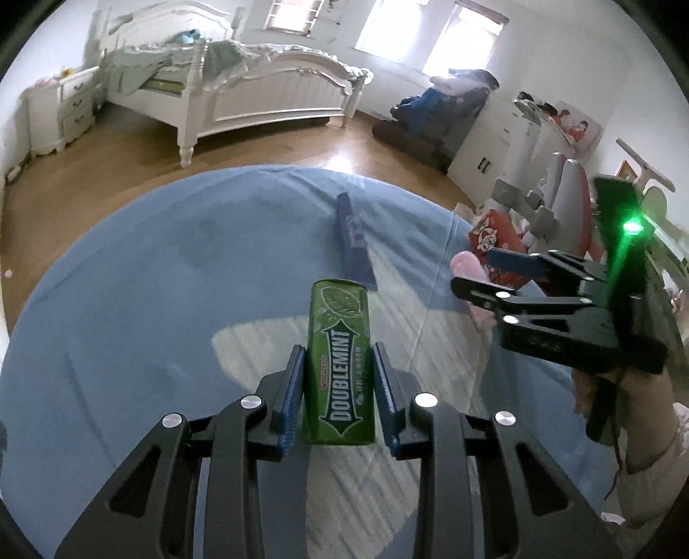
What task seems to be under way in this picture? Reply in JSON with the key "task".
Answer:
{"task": "using a gripper to pick up or move an item over a round table"}
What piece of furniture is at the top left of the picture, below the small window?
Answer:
a white bed
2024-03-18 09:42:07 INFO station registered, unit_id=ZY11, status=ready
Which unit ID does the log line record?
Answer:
The log line records the unit ID ZY11.
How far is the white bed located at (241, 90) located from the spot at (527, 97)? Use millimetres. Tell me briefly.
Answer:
The white bed located at (241, 90) and the spot at (527, 97) are 2586 mm apart.
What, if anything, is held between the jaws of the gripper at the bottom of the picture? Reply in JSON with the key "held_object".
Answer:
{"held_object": "green Doublemint container"}
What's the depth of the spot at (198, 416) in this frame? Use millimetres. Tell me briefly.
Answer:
Relative to the camera, the spot at (198, 416) sits at a depth of 99 mm.
